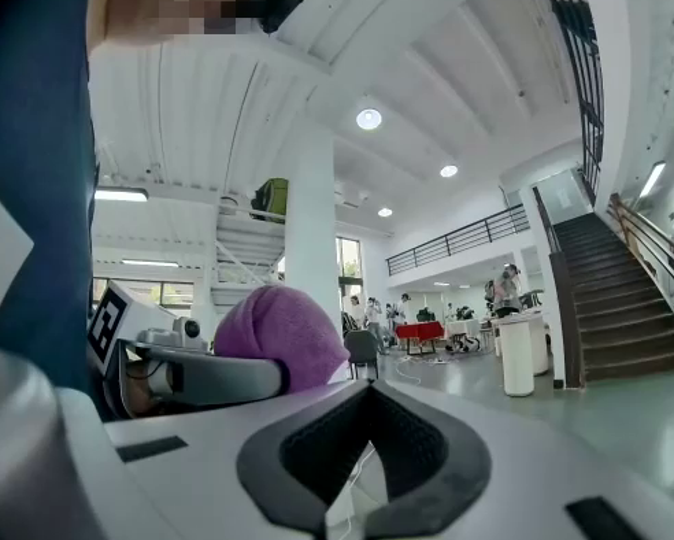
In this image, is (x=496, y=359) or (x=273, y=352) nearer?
(x=273, y=352)

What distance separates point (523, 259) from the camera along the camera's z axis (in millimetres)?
4236

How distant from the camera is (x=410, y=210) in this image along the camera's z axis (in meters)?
7.766

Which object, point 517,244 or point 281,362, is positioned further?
point 517,244

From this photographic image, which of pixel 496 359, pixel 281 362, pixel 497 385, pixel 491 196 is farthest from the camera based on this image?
pixel 491 196

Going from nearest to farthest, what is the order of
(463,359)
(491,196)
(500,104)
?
(463,359), (500,104), (491,196)

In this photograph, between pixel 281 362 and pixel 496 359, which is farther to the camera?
pixel 496 359

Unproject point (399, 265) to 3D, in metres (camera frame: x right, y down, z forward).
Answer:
(2.505, -0.211, 8.122)

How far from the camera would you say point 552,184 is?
421.3 cm

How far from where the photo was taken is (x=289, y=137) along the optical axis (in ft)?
5.383

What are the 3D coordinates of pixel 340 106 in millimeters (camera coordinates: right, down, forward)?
(-18, -1249, 1377)

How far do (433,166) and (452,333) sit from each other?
5.166 m

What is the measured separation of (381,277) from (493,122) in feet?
22.113

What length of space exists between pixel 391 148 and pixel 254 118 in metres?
4.984

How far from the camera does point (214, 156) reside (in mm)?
1930

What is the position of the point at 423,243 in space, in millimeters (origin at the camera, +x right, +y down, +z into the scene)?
(3202, -1031, 7234)

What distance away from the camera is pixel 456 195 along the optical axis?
625.2 centimetres

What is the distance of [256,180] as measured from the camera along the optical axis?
2.324m

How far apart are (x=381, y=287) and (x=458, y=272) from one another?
3120 mm

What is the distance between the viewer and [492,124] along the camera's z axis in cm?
430.0

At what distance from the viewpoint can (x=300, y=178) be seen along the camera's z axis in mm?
1242

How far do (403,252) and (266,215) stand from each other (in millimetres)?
7266

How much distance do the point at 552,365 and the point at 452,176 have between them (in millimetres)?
6478
